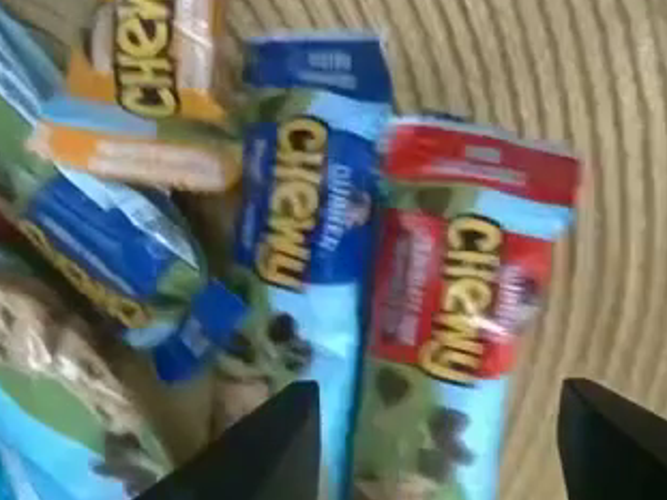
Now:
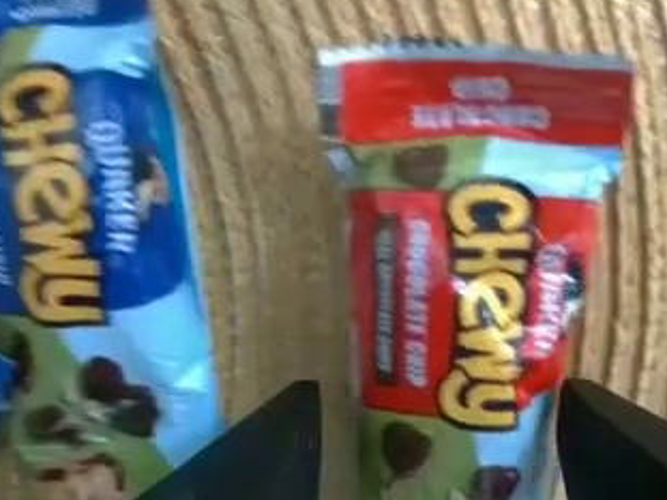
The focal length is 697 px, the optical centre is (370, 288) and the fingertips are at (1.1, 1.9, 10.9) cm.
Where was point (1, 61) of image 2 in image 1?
[288, 107]
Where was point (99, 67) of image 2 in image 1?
[348, 129]
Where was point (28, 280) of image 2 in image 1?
[263, 250]
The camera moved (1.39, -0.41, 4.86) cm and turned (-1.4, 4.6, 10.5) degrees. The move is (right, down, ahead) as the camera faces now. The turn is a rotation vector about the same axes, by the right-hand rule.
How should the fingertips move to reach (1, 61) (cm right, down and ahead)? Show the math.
Same point in image 1: (288, 107)
Lens distortion: small
Corrected for the turn = (288, 107) rotated by (1.4, -4.6, -10.5) degrees = (196, 110)
Disparity in x = 196 − 1 = 195 px
Pixels from centre = 196 − 370 = -174 px
Depth = (focal length × move right − pixels from centre × move ahead) ÷ disparity = (697 × 1.39 − (-174) × 4.86) ÷ 195 = (968.83 − (-845.64)) ÷ 195 = 1814.47 ÷ 195 = 9.3 cm
Right of the camera = (x − centre x) × depth ÷ focal length = (1 − 370) × 9.3 ÷ 697 = -4.9 cm
Down from the camera = (y − centre y) × depth ÷ focal length = (61 − 288) × 9.3 ÷ 697 = -3.0 cm
Offset = (right, down, depth) − fingertips = (-4.9, -3.0, 9.3) − (1.1, 1.9, 10.9) = (-6.0, -4.9, -1.6) cm
Would the fingertips close on that exact spot? no
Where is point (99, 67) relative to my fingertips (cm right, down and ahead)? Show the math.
Same point in image 1: (348, 129)
Lens distortion: small
Corrected for the turn = (348, 129) rotated by (1.4, -4.6, -10.5) degrees = (261, 122)
Disparity in x = 261 − 99 = 162 px
Pixels from centre = 261 − 370 = -109 px
Depth = (focal length × move right − pixels from centre × move ahead) ÷ disparity = (697 × 1.39 − (-109) × 4.86) ÷ 162 = (968.83 − (-529.74)) ÷ 162 = 1498.57 ÷ 162 = 9.3 cm
Right of the camera = (x − centre x) × depth ÷ focal length = (99 − 370) × 9.3 ÷ 697 = -3.6 cm
Down from the camera = (y − centre y) × depth ÷ focal length = (67 − 288) × 9.3 ÷ 697 = -2.9 cm
Offset = (right, down, depth) − fingertips = (-3.6, -2.9, 9.3) − (1.1, 1.9, 10.9) = (-4.7, -4.8, -1.6) cm
Would the fingertips close on that exact spot? no
